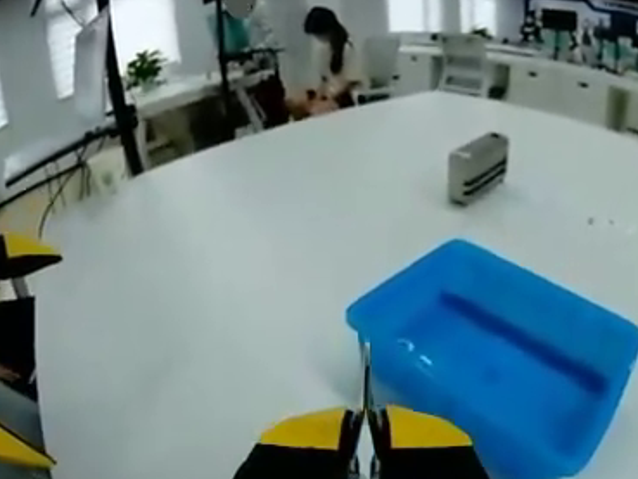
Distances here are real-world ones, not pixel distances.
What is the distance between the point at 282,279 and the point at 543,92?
8.508 feet

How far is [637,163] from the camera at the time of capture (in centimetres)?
50.9

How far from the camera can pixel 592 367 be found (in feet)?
0.641

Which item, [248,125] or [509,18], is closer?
[248,125]

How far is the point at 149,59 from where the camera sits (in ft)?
8.525

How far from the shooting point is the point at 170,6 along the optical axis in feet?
11.309

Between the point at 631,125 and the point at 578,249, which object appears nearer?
the point at 578,249

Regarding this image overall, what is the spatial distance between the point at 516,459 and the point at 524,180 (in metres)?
0.436

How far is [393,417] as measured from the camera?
93mm

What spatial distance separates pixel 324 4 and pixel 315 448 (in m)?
4.509

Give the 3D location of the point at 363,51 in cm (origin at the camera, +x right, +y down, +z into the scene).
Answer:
(27.0, -124.7, 218.1)

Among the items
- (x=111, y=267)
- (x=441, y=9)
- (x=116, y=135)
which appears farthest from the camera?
(x=441, y=9)

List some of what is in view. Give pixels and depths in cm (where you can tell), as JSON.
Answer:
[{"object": "blue container", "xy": [500, 357], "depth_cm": 23.2}, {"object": "tweezers", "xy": [367, 386]}]

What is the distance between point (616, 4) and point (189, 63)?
240.53 inches

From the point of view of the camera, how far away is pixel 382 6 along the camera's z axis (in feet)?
12.628

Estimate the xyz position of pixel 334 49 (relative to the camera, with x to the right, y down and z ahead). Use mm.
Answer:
(71, -1179, 2056)

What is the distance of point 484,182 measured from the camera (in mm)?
431

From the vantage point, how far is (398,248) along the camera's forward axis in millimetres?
370
